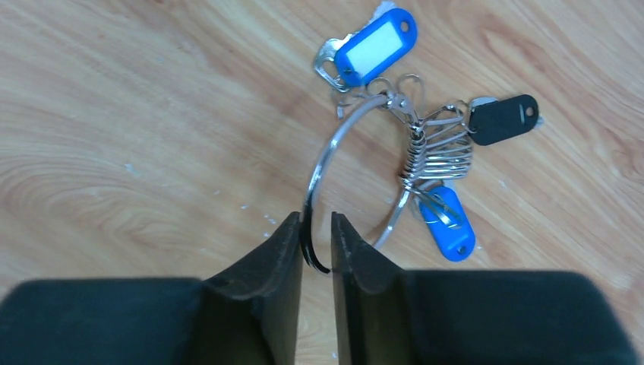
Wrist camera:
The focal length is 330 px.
Input: Using top-left origin pixel coordinates, which of the black tag seen at x=502, y=119 or the blue tag seen at x=383, y=42 has the maximum vertical coordinate?
Output: the black tag
Input: Would you disagree or agree that, from the camera's view, the black tag seen at x=502, y=119 is not on the gripper's left?
Output: agree
Input: Counting the blue tag seen at x=383, y=42 and the black tag seen at x=502, y=119, how many lie further right in the image than the black tag seen at x=502, y=119: none or one?
Output: none
